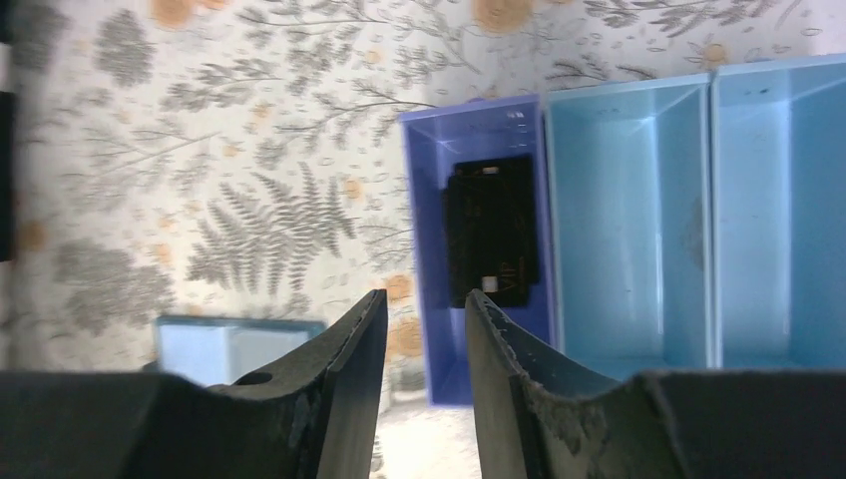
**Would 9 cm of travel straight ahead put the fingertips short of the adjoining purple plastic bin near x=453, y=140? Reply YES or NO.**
YES

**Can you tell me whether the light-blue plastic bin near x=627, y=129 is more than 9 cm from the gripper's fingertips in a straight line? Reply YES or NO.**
YES

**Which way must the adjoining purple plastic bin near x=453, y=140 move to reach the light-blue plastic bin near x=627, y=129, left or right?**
right

